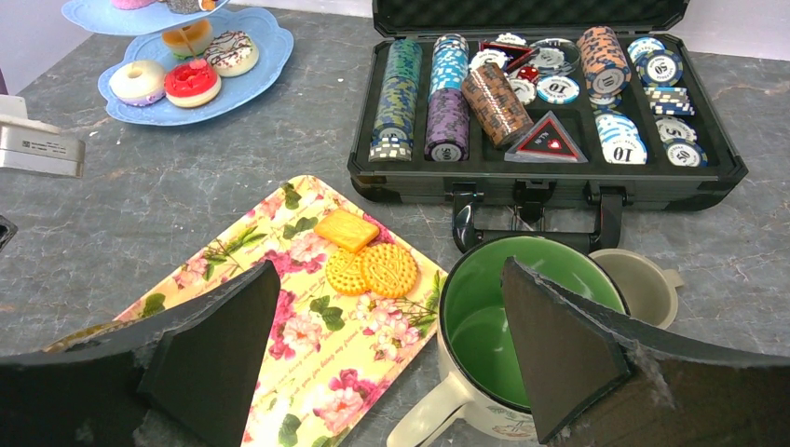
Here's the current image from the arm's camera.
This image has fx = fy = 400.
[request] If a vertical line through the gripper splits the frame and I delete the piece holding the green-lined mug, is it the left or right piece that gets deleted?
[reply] Right
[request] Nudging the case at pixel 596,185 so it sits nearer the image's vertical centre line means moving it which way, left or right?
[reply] Left
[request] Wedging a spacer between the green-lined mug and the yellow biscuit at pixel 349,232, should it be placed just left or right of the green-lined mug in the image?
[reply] Left
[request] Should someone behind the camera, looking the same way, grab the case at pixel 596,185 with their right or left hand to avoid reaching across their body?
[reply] Right
